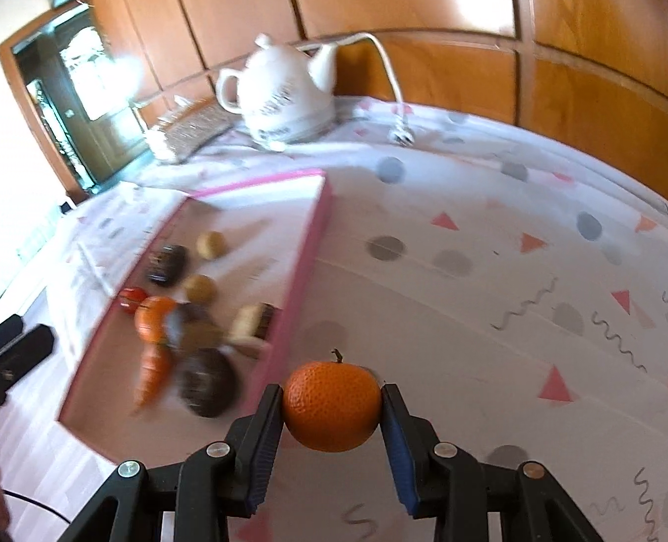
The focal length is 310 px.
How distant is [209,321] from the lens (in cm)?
19.5

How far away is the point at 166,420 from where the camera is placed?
0.170m

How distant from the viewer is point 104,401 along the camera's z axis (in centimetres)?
19.0

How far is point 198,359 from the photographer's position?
0.571ft

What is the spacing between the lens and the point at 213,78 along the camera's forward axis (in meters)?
0.674

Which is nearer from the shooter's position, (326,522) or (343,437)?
(343,437)

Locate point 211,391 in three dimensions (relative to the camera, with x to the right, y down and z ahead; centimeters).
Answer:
(-7.2, 6.9, 15.8)

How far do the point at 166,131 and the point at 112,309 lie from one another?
0.456 m

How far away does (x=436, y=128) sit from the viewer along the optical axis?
0.406m

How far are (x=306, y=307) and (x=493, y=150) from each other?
12.32 inches

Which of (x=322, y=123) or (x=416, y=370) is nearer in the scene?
(x=416, y=370)

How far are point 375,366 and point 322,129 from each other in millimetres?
398

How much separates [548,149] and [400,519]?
426mm

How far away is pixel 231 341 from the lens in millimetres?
176

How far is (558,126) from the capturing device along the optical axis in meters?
0.297

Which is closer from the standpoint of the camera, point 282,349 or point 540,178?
point 282,349

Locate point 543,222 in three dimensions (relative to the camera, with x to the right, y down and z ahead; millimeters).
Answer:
(203, -54, 245)

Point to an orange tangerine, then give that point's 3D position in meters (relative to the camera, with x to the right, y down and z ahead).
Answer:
(333, 400), at (0.000, 0.044, 0.098)
